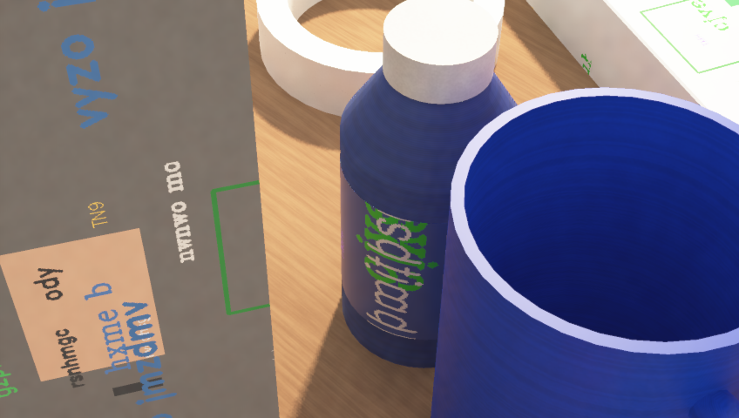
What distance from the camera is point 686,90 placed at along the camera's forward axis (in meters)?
0.397

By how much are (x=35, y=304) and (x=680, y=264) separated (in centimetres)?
18.6

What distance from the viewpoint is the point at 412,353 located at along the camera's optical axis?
0.355 metres

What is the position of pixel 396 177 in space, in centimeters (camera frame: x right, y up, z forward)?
(0.7, 0.9, 30.3)

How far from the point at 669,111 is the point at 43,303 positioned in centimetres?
16.2

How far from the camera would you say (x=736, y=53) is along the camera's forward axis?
41.0 centimetres

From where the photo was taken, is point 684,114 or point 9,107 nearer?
point 9,107

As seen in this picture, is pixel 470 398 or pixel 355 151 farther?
pixel 355 151

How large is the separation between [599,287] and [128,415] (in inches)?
6.41

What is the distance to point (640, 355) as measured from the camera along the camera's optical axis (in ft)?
0.738

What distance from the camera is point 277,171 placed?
421 millimetres

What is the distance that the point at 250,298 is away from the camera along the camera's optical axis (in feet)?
0.654

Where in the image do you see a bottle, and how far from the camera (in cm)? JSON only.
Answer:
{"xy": [410, 170], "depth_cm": 30.2}

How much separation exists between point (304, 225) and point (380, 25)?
0.394ft

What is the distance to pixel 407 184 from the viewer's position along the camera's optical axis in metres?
0.303

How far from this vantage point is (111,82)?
0.158m

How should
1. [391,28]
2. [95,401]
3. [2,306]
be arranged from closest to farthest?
[2,306]
[95,401]
[391,28]

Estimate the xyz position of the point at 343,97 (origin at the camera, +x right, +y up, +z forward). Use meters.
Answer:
(-0.010, 0.043, 0.435)
